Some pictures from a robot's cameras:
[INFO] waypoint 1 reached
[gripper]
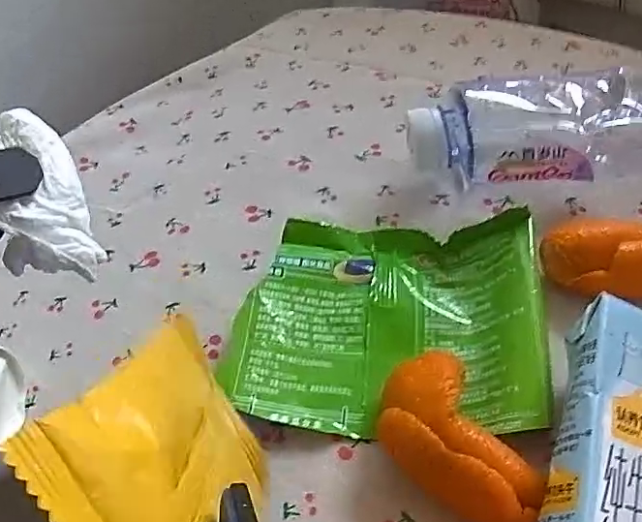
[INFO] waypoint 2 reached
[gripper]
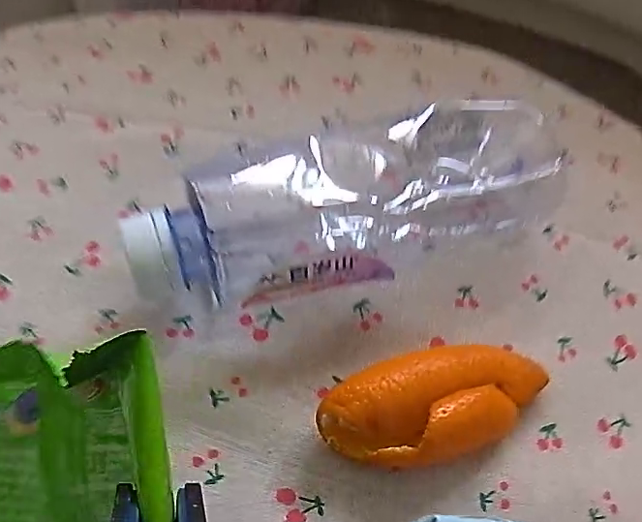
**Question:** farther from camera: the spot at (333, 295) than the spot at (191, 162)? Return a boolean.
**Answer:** false

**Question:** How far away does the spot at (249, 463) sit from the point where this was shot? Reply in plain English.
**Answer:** I'd say 198 mm.

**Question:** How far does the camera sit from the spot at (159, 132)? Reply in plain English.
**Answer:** Looks like 290 mm.

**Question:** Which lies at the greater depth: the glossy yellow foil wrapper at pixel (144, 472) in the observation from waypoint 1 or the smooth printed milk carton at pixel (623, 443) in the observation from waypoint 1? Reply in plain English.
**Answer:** The farther one is the smooth printed milk carton.

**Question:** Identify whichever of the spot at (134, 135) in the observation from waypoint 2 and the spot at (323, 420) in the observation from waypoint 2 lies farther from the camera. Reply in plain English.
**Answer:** It's the spot at (134, 135) in the observation from waypoint 2.

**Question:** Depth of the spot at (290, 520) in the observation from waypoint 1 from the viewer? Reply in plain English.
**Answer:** 210 mm from the camera.

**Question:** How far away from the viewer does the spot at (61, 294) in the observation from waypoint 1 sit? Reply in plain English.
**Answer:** It's roughly 310 mm from the lens.

